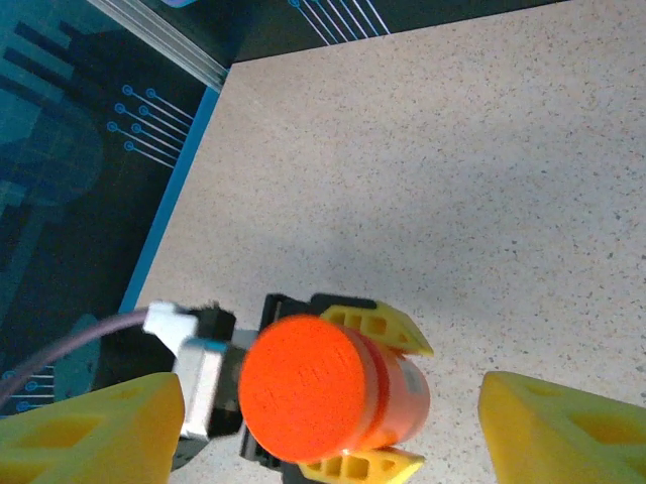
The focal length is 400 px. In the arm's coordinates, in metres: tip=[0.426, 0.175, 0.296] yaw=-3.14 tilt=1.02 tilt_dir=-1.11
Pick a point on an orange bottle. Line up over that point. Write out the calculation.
Orange bottle: at (326, 392)
Going straight down, the gripper lands at: (543, 406)
Offset right in the picture: about -0.026 m
Offset up in the picture: about 0.002 m
Picture right, in the arm's axes = (cos(yaw), sin(yaw)) = (cos(-3.14), sin(-3.14)) = (-1.000, -0.002)
Picture up, in the arm's axes = (-sin(yaw), cos(yaw)) = (0.002, -1.000)
Move = offset right * picture right + offset up * picture up = -0.026 * (-1.000, -0.002) + 0.002 * (0.002, -1.000) = (0.026, -0.002) m
New position = tip + move = (0.426, 0.175) + (0.026, -0.002) = (0.452, 0.173) m
Length of the move = sqrt(0.026^2 + (-0.002)^2) = 0.026 m
Already lined up (within 0.02 m)? 0.026 >= 0.02, so no
